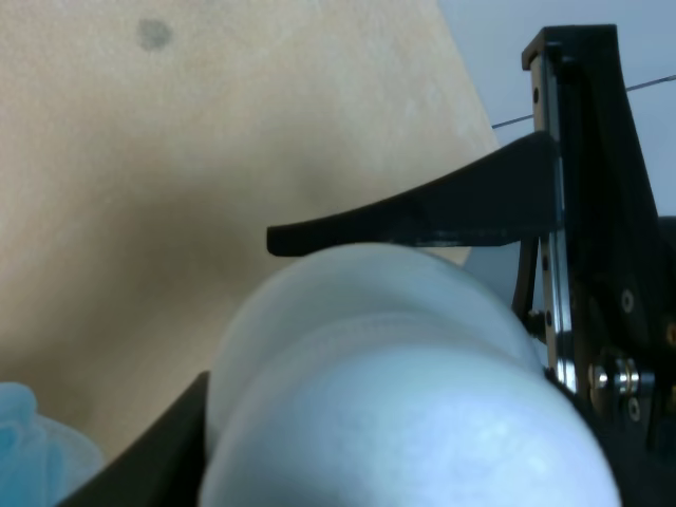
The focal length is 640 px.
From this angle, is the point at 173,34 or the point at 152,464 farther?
the point at 173,34

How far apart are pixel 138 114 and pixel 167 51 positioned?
4.4cm

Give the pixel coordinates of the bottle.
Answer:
[401,400]

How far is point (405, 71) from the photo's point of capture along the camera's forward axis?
1.645 ft

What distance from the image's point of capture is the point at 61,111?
317 millimetres

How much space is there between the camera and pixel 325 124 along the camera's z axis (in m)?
0.436

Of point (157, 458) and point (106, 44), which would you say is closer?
point (157, 458)

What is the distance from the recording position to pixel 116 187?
1.086ft

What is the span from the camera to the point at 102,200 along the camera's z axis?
32.5 centimetres

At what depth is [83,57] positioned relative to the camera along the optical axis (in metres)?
0.329

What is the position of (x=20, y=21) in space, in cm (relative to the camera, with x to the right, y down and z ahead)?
(-15.6, -11.3, 31.1)

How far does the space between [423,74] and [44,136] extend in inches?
12.00

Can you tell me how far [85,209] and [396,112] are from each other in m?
0.253

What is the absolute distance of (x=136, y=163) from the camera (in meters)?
0.340

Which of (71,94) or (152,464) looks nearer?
(152,464)

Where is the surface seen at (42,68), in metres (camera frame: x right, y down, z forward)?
(-0.146, -0.092, 0.314)

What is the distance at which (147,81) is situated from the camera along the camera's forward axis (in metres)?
0.351

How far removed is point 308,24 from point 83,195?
203 millimetres
